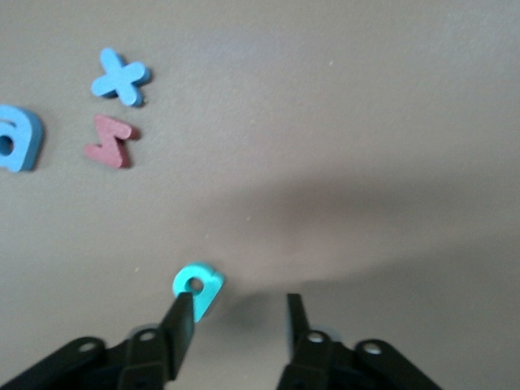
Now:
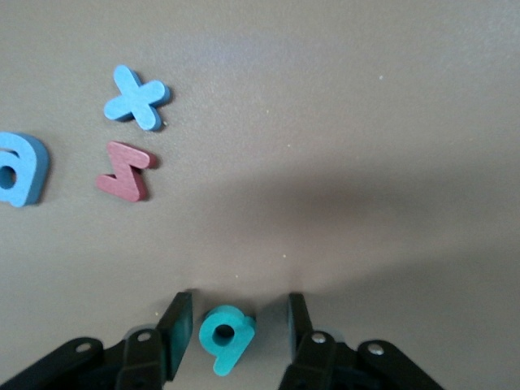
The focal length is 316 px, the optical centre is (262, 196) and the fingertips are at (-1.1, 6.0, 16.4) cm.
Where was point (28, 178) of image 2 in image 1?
[23, 146]
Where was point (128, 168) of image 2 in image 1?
[112, 139]
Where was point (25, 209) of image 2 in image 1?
[21, 174]
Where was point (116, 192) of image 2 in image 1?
[102, 160]
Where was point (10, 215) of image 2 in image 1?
[7, 180]
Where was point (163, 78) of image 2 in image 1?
[144, 61]
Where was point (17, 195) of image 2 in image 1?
[14, 161]
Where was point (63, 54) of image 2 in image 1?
[56, 38]
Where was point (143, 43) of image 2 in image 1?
[126, 29]
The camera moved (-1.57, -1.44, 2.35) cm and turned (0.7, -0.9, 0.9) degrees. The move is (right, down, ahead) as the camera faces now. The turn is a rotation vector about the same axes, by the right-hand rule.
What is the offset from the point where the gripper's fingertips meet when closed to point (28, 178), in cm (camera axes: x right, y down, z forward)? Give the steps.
Match in image 1: (23, 146)
Lens distortion: small
Corrected for the turn = (23, 146) rotated by (-0.7, 0.9, -0.9) degrees = (30, 154)
Disparity in y = 154 − 178 = -24 px
Pixels from centre = 154 − 196 = -42 px
Depth = (focal length × move down − pixels from centre × move ahead) / disparity = (316 × (-1.44) − (-42) × 2.35) / (-24) = (-455.04 − (-98.7)) / (-24) = -356.34 / (-24) = 14.8 cm
Right of the camera ≈ -11.1 cm
Down from the camera ≈ -0.9 cm
From the fingertips = (right, down, depth) − fingertips = (-11.1, -0.9, 14.8) − (-1.1, 6.0, 16.4) = (-10.0, -6.9, -1.6) cm
If I closed now, would that point be between the fingertips? no
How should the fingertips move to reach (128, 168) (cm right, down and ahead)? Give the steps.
Match in image 1: (112, 139)
Lens distortion: small
Corrected for the turn = (112, 139) rotated by (-0.7, 0.9, -0.9) degrees = (118, 146)
Disparity in y = 146 − 168 = -22 px
Pixels from centre = 146 − 196 = -50 px
Depth = (focal length × move down − pixels from centre × move ahead) / disparity = (316 × (-1.44) − (-50) × 2.35) / (-22) = (-455.04 − (-117.5)) / (-22) = -337.54 / (-22) = 15.3 cm
Right of the camera = (x − centre x) × depth / focal length = (128 − 262) × 15.3 / 316 = -6.5 cm
Down from the camera = (y − centre y) × depth / focal length = (168 − 196) × 15.3 / 316 = -1.4 cm
From the fingertips = (right, down, depth) − fingertips = (-6.5, -1.4, 15.3) − (-1.1, 6.0, 16.4) = (-5.4, -7.4, -1.1) cm
If I closed now, would that point be between the fingertips? no
